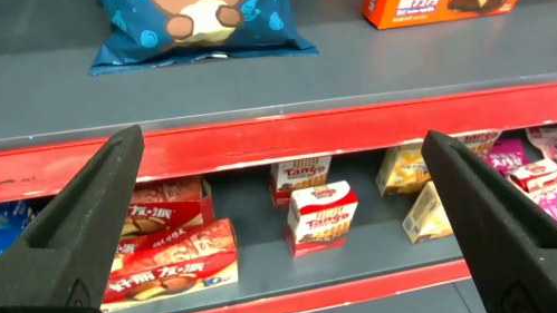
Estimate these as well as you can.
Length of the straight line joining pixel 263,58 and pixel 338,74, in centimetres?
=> Around 7.6cm, point to point.
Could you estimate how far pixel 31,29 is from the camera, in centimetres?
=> Around 37.6cm.
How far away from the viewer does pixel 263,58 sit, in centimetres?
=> Somewhere near 36.9cm.
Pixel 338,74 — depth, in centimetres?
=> Roughly 35.7cm.
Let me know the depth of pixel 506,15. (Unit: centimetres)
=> 45.0cm or so.
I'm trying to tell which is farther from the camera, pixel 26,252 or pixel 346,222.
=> Farther: pixel 346,222
